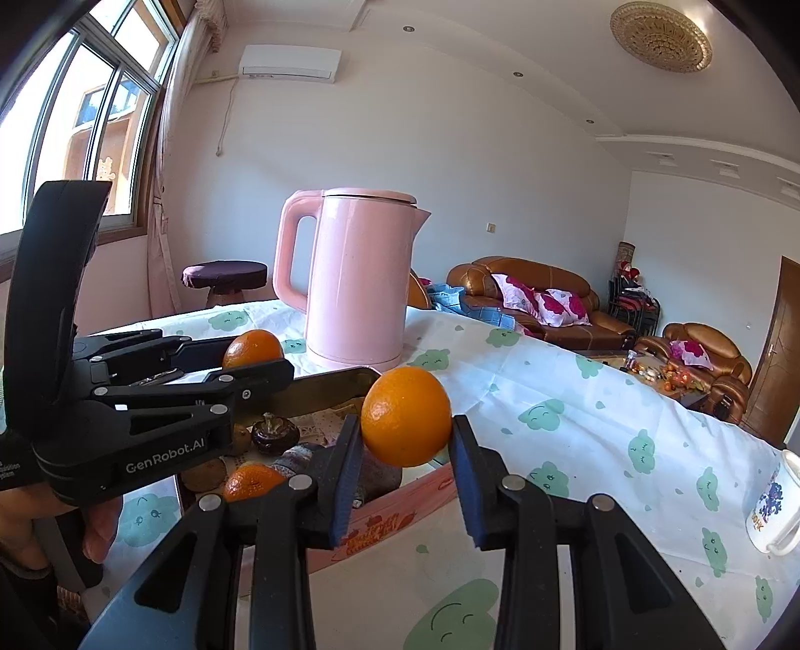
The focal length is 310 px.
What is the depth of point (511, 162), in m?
2.581
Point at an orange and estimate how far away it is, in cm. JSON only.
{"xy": [406, 416], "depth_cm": 10.4}
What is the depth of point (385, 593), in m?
0.135
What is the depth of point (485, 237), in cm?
279.6
